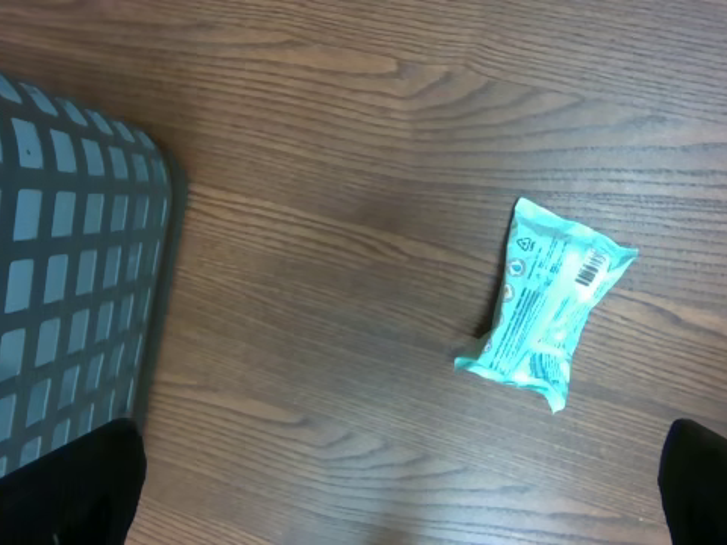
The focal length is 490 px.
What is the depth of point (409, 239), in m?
0.369
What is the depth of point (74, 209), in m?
0.260
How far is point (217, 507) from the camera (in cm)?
43.0
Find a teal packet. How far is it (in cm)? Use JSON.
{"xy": [567, 264], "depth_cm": 32.7}
